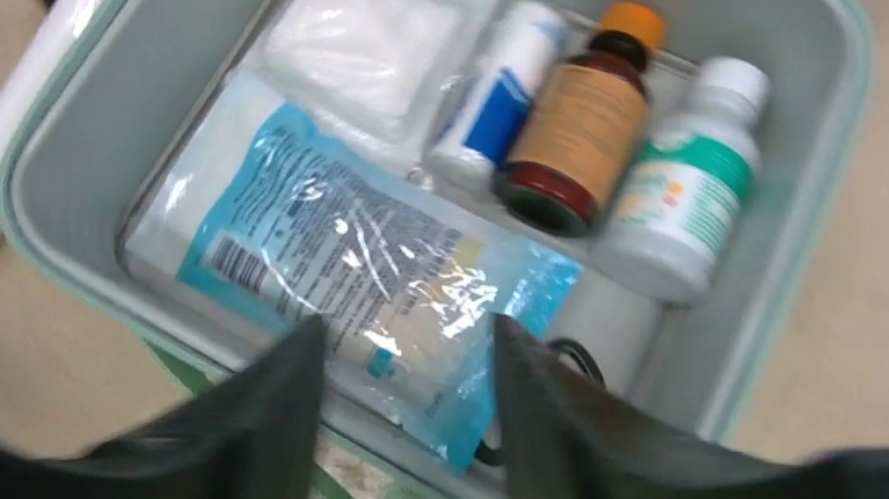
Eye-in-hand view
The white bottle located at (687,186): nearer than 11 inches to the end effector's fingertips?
Yes.
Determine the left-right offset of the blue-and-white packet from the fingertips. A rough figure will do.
1 inch to the left.
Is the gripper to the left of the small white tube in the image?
Yes.
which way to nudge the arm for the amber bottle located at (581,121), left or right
Right.
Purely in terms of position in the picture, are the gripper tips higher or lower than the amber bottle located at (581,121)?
In the picture, the gripper tips appear lower than the amber bottle located at (581,121).
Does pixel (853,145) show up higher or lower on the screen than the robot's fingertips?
In the image, pixel (853,145) appears higher than the robot's fingertips.
